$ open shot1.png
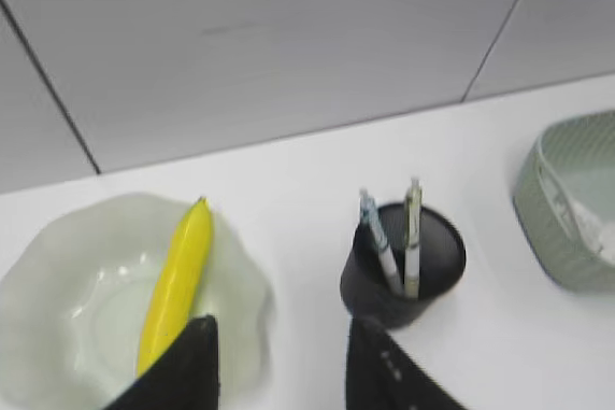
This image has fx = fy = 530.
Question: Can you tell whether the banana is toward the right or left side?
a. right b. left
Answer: b. left

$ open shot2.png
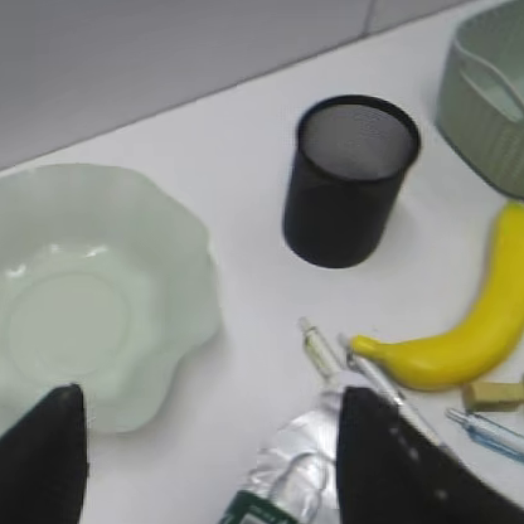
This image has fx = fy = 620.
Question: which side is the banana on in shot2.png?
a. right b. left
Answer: a. right

